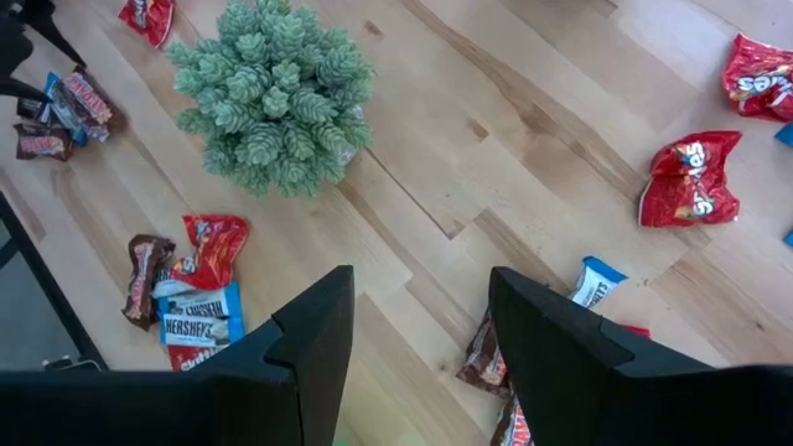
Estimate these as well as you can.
1. A tray lid slides in from the camera's right side. Which is hidden last: the dark brown candy bar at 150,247 or the red candy at 756,78?
the dark brown candy bar
2. Sweeping upward from the bottom border of the picture, would the red candy at 756,78 be reached after the dark brown candy bar?
yes
3. If the dark brown candy bar shifted slightly left in the frame, would the horizontal distance between the dark brown candy bar and the red candy at 756,78 shrink?
no
